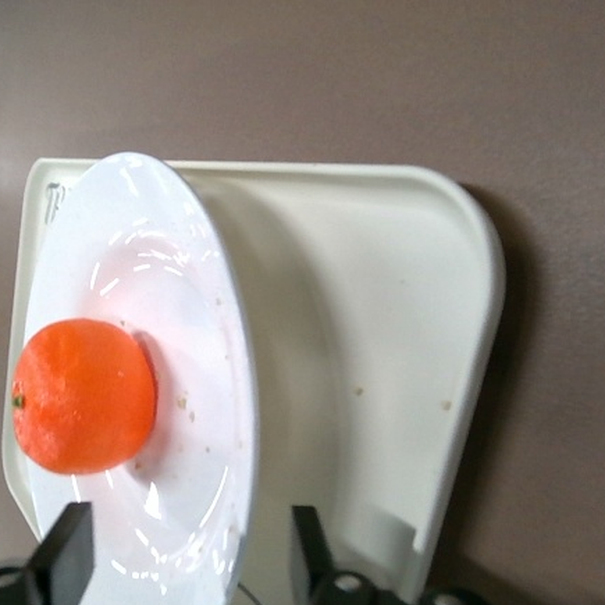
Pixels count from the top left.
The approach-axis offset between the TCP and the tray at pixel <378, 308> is 0.010 m.
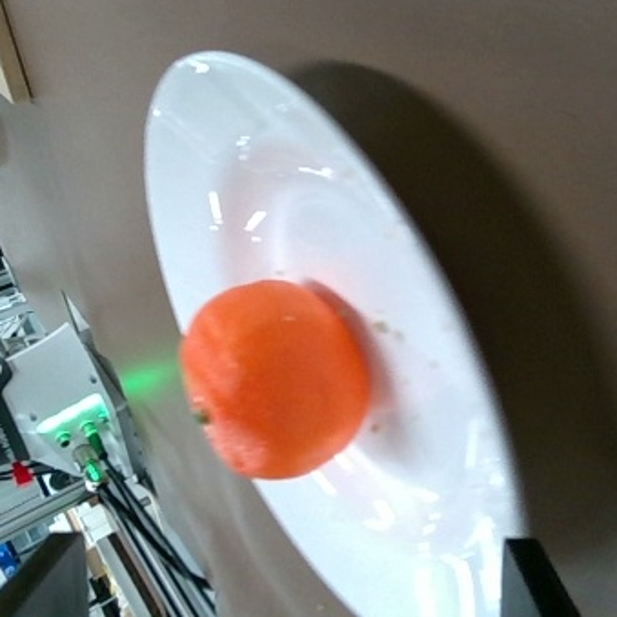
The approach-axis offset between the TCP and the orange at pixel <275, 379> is 0.079 m.
